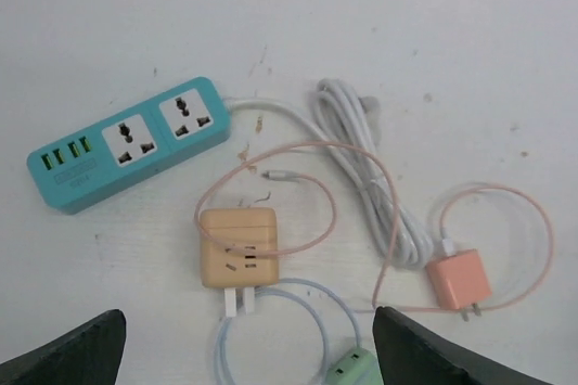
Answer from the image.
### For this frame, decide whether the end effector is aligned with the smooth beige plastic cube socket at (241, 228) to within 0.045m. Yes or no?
No.

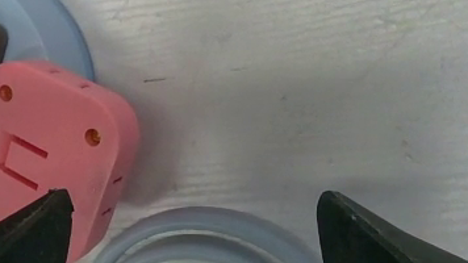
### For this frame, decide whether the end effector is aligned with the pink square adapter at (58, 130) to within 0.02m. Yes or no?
No.

